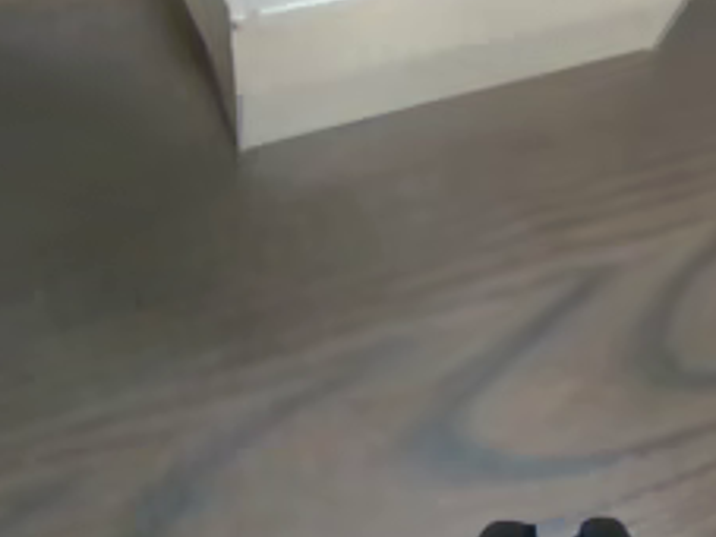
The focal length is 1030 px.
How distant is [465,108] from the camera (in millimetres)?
429

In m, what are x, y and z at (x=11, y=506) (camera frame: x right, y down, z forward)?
(-0.112, 0.078, 0.370)

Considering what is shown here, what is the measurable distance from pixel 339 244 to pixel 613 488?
141 millimetres

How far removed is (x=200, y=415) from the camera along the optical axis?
383 mm

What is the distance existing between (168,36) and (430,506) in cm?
21.2

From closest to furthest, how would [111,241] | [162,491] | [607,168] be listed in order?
[162,491], [111,241], [607,168]

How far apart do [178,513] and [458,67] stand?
19.4 centimetres

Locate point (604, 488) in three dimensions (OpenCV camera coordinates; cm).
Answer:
(9.4, 8.4, 38.6)

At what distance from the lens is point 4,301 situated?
390mm

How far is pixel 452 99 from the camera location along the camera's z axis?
1.413ft

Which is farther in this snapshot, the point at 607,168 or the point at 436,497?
the point at 607,168

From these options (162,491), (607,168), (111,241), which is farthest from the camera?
(607,168)

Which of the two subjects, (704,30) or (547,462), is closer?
(547,462)

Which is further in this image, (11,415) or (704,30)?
(704,30)

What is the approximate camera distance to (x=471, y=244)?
41.1 centimetres

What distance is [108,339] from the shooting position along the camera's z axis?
0.389 m

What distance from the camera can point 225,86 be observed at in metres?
0.397

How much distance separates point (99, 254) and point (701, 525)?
0.815ft

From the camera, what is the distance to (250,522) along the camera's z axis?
374 millimetres

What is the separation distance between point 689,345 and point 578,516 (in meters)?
0.084

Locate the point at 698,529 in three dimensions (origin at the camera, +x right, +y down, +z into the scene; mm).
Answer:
(131, 101, 383)

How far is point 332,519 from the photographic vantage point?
0.376 metres

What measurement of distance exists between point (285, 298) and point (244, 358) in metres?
0.027
